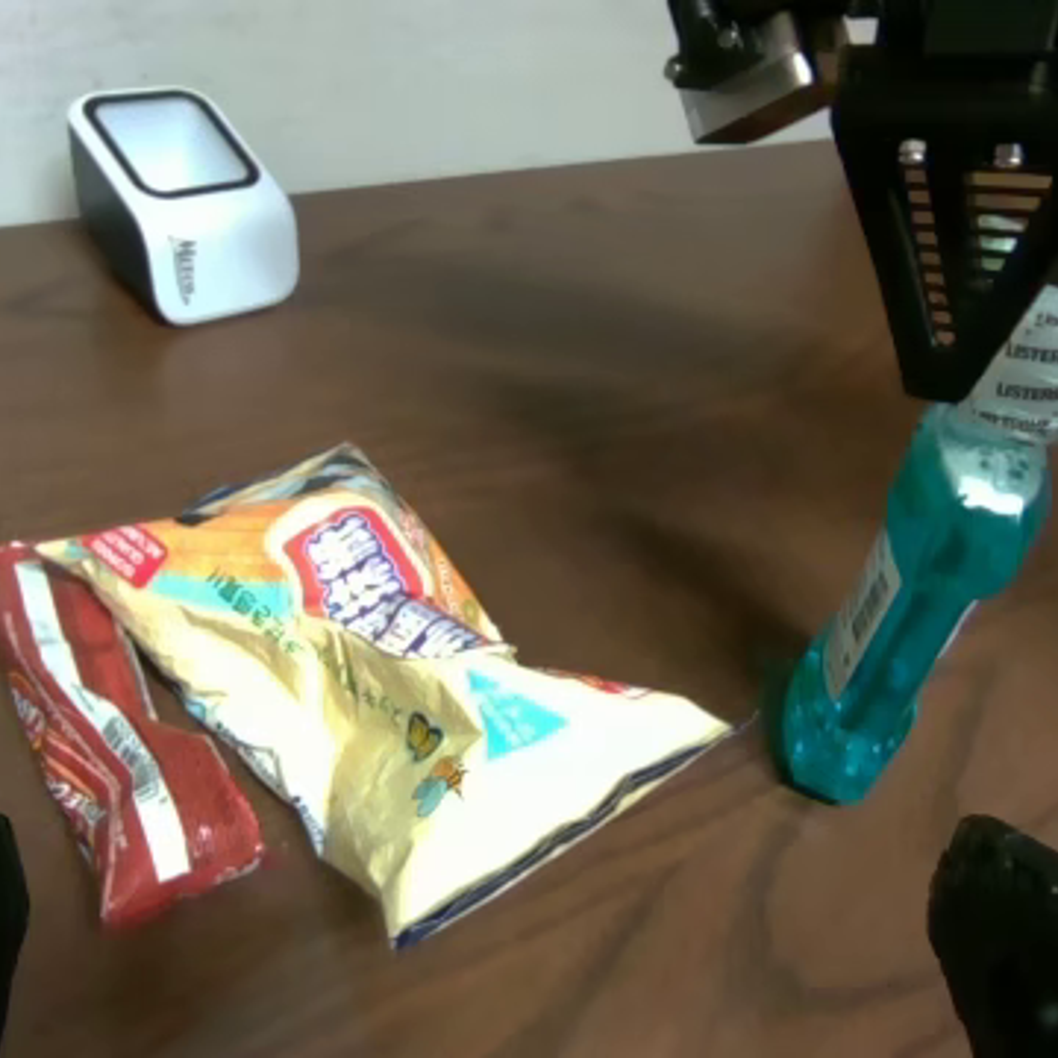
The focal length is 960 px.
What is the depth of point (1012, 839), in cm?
8.4
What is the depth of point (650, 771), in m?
0.299
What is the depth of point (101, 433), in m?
0.436
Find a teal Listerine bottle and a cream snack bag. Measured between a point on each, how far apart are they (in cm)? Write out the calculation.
Teal Listerine bottle: at (971, 495), depth ≈ 25.1 cm
Cream snack bag: at (454, 759), depth ≈ 24.4 cm
Gap in the image plane ≈ 15.3 cm
Depth gap = 25.1 − 24.4 = 0.7 cm
Total distance = √(gap in the image plane² + depth gap²) = √(15.3² + 0.7²) = 15.3 cm
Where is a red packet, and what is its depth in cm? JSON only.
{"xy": [160, 818], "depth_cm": 25.5}
